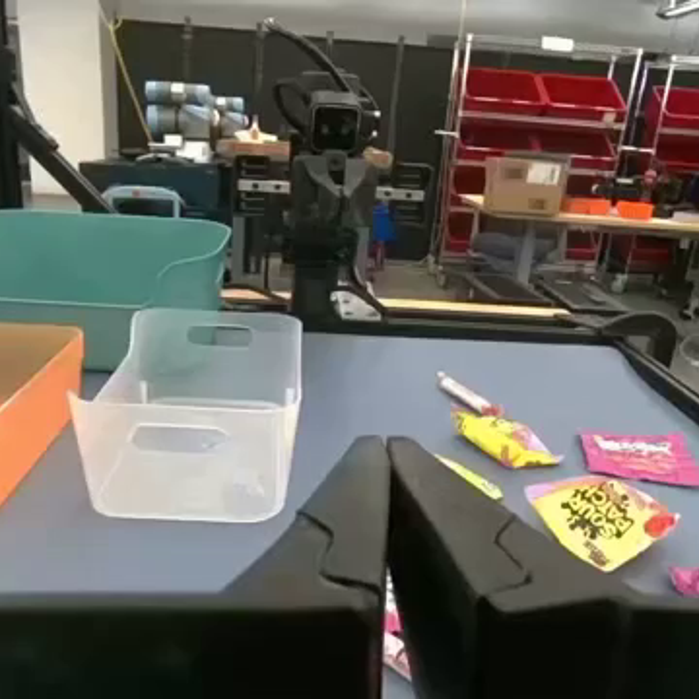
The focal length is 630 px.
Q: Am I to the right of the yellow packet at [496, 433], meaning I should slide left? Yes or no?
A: No
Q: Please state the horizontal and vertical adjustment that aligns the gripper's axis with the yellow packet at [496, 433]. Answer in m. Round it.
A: 0.12 m to the right, then 0.17 m down
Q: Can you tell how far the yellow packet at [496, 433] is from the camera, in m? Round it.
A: 0.49 m
